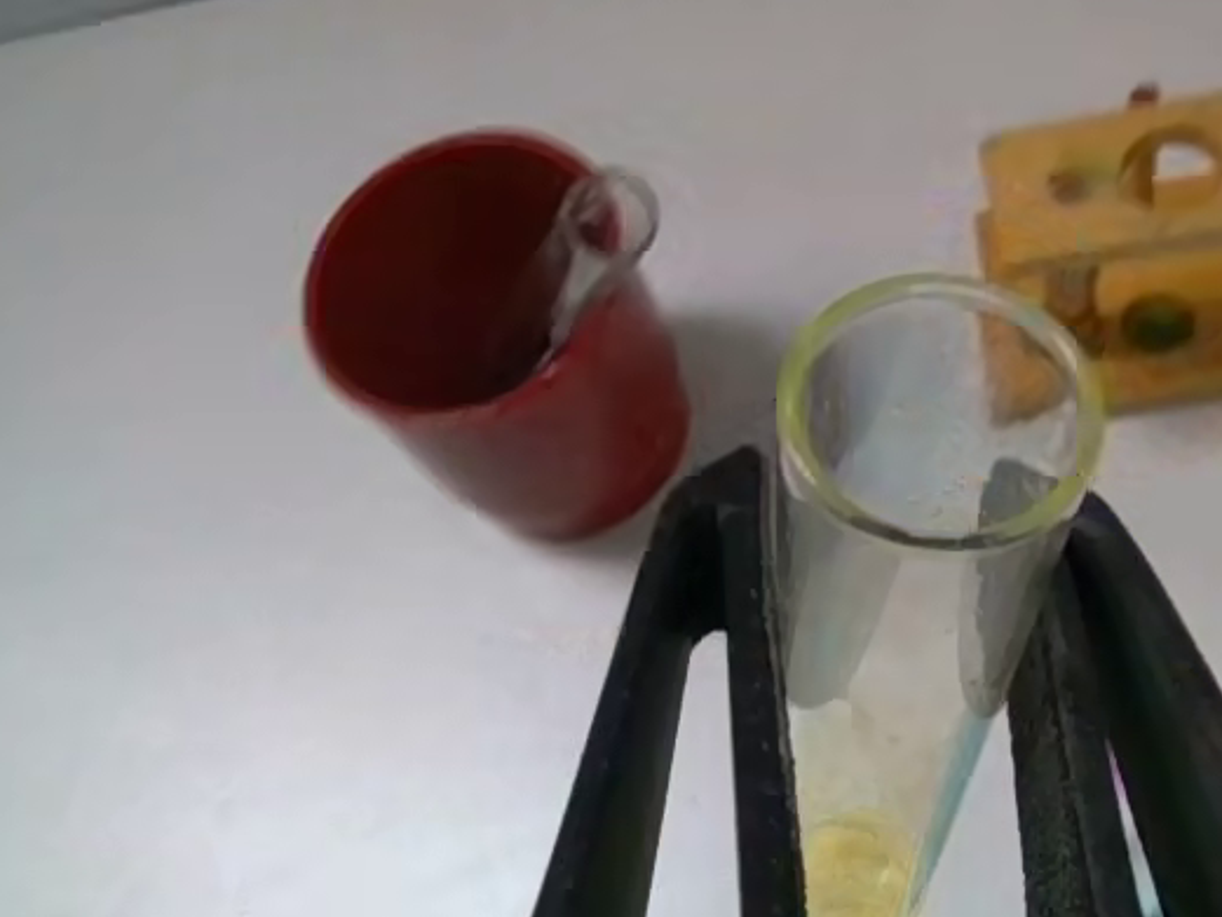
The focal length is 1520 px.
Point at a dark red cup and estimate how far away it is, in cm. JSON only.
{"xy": [552, 437], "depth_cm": 37.2}
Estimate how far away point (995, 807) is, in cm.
38.8
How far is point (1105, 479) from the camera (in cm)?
41.2
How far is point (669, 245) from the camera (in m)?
0.47
